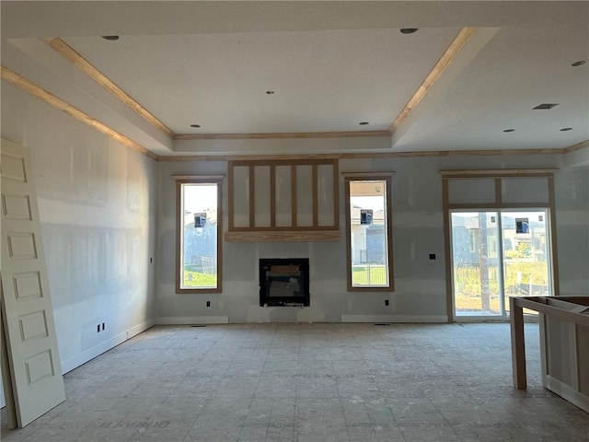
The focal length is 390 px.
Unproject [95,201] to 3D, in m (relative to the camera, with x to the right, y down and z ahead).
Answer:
(-2.61, -0.26, 5.15)

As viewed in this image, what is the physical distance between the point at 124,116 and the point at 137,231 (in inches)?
82.8

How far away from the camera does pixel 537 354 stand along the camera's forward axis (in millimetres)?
4938

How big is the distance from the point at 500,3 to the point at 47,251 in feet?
15.0

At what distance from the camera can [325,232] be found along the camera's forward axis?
23.1 ft

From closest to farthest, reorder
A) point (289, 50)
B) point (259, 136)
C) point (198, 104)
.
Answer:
point (289, 50), point (198, 104), point (259, 136)

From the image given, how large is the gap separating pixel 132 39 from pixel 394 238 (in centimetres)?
526

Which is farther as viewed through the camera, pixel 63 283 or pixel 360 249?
pixel 360 249

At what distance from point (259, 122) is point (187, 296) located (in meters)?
3.40

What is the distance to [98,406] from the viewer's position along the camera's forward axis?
136 inches

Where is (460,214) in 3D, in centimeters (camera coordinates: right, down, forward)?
(304, -13, 721)

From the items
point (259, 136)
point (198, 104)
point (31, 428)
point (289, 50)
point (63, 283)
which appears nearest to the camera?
point (31, 428)

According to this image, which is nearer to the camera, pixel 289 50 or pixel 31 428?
pixel 31 428

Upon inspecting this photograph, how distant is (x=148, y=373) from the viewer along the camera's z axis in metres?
4.37

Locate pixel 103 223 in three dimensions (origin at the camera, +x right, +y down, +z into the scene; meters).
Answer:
(-2.60, 0.03, 5.36)

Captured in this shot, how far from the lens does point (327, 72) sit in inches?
166

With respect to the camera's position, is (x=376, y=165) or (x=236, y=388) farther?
(x=376, y=165)

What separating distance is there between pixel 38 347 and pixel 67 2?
2771 mm

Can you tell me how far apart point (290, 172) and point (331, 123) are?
1.41 metres

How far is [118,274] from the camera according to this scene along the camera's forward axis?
18.9ft

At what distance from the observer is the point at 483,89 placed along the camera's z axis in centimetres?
418

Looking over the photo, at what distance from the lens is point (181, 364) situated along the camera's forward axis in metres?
4.69

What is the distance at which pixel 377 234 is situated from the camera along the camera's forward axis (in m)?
7.24
